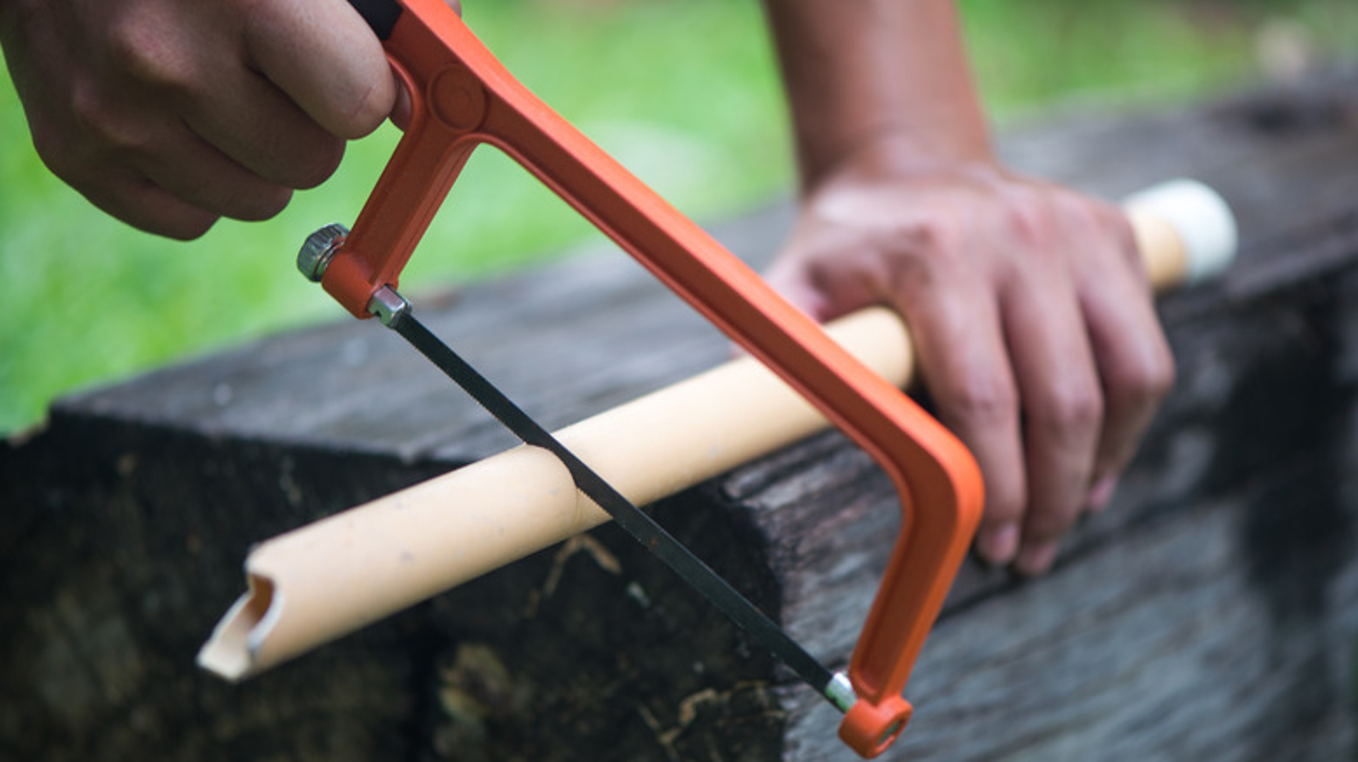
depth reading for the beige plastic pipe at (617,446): 55.9 cm
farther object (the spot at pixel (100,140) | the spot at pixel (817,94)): The spot at pixel (817,94)
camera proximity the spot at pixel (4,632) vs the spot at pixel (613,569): The spot at pixel (613,569)
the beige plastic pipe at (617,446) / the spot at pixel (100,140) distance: 18.5 cm
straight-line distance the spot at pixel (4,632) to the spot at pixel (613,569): 33.0 cm
